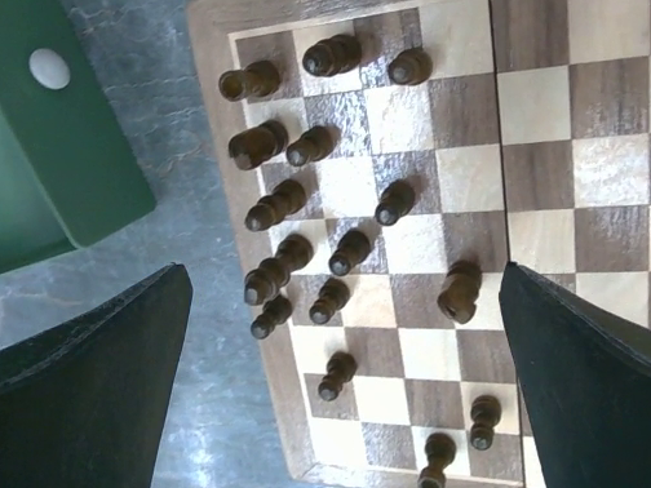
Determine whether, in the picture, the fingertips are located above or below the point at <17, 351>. Above.
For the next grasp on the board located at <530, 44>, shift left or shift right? Right.
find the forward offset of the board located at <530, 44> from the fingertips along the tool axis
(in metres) Around 0.114 m.
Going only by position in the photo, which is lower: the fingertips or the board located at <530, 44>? The fingertips.
